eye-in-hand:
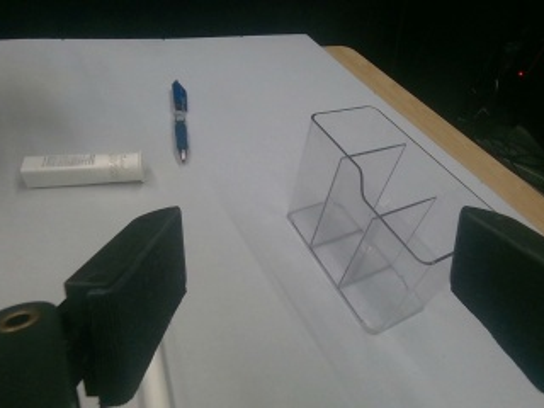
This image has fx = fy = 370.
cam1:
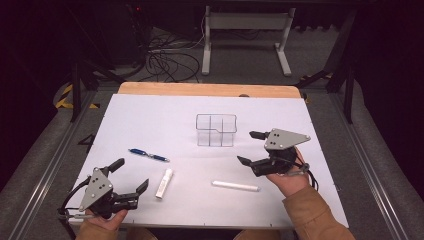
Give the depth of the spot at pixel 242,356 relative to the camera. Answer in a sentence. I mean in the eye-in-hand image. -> Relative to the camera, the spot at pixel 242,356 sits at a depth of 0.23 m.
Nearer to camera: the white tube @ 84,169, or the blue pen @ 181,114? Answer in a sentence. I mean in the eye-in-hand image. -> Of the blue pen @ 181,114 and the white tube @ 84,169, the one nearer the lens is the white tube.
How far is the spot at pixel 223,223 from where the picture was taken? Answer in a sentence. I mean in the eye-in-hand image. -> The estimated depth of the spot at pixel 223,223 from the camera is 0.31 m.
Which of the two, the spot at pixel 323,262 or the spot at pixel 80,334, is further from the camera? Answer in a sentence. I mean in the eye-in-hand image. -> Of the spot at pixel 323,262 and the spot at pixel 80,334, the more distant from the viewpoint is the spot at pixel 323,262.
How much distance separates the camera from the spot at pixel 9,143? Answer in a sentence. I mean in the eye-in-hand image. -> Seen from the camera, the spot at pixel 9,143 lies at a depth of 0.33 m.
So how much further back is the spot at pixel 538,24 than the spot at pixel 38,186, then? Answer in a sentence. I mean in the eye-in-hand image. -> Subtracting the depth of the spot at pixel 38,186 from that of the spot at pixel 538,24 gives 1.37 m.
